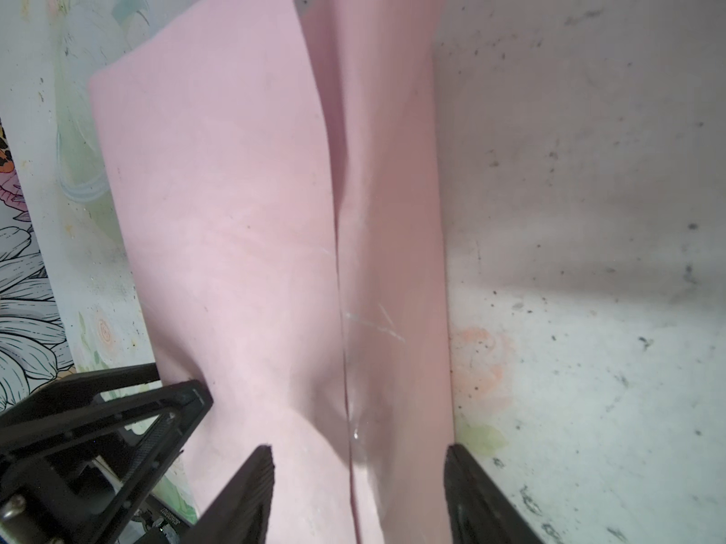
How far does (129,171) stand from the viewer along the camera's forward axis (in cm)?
11.2

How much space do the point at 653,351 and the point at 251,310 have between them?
148 millimetres

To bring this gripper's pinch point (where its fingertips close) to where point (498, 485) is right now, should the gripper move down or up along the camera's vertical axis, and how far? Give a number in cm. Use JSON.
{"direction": "down", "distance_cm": 4.9}

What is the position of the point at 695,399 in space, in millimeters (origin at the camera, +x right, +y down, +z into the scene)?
(121, 43, 110)

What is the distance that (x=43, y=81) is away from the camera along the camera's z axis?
13.52 inches

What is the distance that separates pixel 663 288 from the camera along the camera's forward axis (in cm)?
10.9

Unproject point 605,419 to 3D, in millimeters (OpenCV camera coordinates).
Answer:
(101, 58, 125)

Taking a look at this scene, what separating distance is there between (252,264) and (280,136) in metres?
0.038

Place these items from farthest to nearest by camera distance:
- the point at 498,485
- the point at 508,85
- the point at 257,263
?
1. the point at 498,485
2. the point at 508,85
3. the point at 257,263

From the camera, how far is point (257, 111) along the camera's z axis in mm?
83

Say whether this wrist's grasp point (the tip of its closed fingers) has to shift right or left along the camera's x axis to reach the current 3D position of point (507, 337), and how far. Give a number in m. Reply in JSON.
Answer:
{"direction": "right", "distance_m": 0.068}

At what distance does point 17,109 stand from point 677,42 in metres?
0.633

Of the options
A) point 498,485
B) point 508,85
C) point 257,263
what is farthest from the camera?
point 498,485

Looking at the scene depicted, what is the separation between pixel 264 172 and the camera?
90 millimetres

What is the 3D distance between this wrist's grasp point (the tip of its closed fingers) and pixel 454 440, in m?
0.093

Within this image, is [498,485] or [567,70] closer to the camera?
[567,70]

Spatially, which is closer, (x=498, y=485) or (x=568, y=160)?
(x=568, y=160)

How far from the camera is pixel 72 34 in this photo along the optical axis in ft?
0.950

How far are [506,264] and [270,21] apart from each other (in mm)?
116

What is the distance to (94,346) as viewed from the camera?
0.439m

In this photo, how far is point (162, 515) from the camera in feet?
1.358

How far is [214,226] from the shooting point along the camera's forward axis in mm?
99

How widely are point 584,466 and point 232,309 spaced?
16.2cm

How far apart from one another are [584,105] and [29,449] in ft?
0.791

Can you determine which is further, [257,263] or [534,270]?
[534,270]

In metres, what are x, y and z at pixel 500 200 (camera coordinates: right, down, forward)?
(0.058, -0.028, 0.131)

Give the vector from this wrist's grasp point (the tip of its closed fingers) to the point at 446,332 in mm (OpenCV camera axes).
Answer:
(43, -27, 57)
